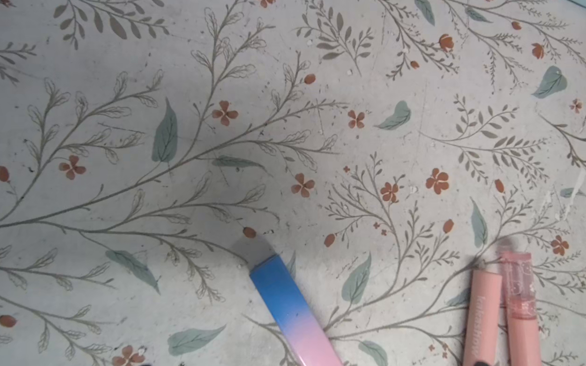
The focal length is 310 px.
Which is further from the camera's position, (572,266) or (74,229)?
(572,266)

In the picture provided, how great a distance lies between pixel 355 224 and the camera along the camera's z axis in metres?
0.196

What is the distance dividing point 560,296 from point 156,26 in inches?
12.35

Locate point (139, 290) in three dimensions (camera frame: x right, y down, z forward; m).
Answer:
(-0.084, 0.056, 0.175)

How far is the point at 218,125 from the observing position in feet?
0.631

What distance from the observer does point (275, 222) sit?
7.46 inches

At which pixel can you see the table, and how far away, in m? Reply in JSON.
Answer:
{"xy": [55, 66], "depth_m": 0.185}

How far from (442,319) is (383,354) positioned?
0.045 m

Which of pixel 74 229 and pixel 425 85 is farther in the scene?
pixel 425 85

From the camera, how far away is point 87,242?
17.5cm

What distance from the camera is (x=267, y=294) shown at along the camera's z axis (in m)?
0.165

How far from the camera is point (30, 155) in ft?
0.581

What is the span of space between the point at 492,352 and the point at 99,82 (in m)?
0.276

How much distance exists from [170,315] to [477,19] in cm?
27.5

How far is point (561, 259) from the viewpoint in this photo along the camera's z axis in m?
0.212

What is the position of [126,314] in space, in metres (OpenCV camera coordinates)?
(-0.090, 0.067, 0.173)

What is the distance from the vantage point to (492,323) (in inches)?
7.24

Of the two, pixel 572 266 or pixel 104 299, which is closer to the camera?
pixel 104 299
